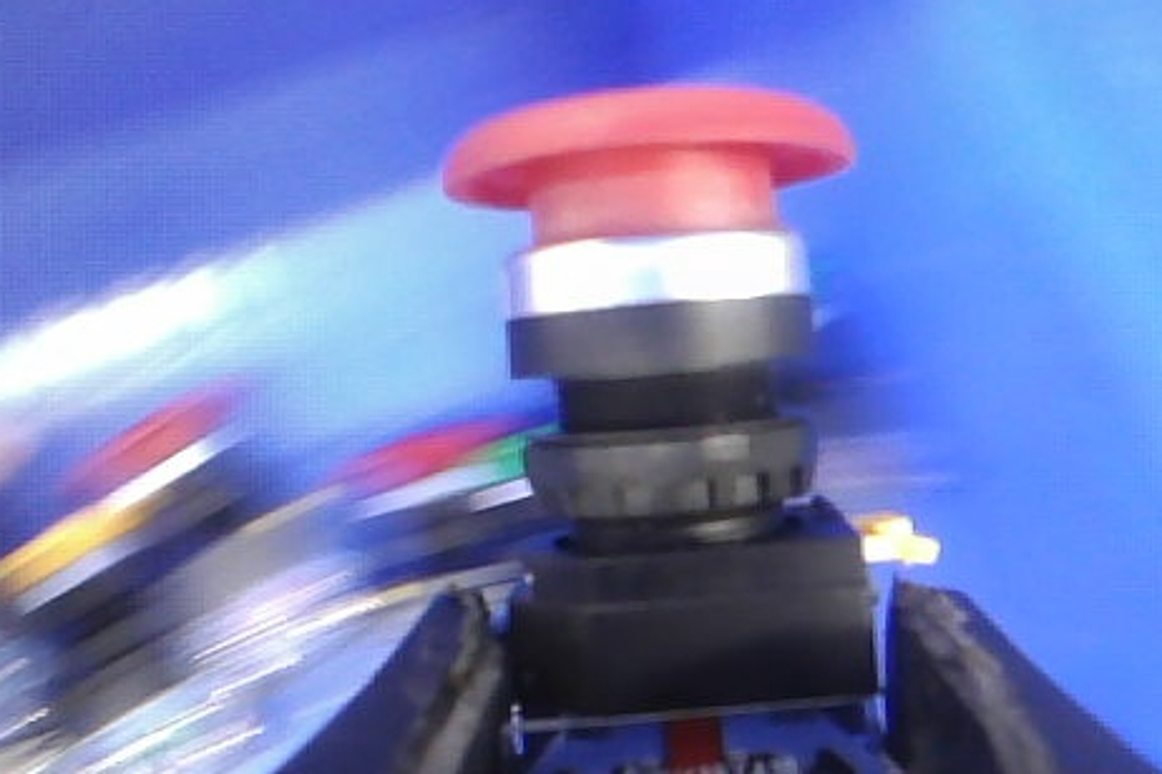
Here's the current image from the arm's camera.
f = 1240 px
The width across the red mushroom-head button located at <685, 157> works out to 1.2 cm.
The actual length of the red mushroom-head button located at <685, 157> is close to 3.6 cm.
